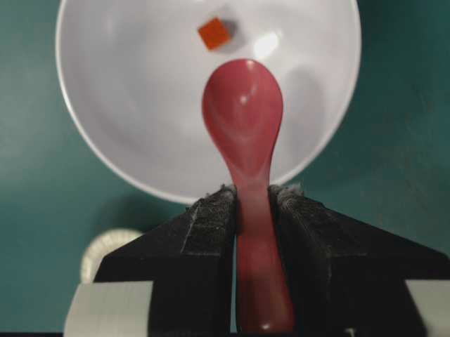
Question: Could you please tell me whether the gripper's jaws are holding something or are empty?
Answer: Holding something

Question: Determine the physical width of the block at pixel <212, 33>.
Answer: 0.6 inches

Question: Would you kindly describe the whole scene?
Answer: A black gripper holds a red spoon over a white bowl that has a small orange cube inside. The bowl rests on a dark green surface, and a pale round object is partly visible at the lower left.

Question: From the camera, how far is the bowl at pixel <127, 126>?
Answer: 10.1 inches

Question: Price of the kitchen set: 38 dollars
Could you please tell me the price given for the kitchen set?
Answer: 38 dollars

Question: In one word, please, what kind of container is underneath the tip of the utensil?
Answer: Bowl

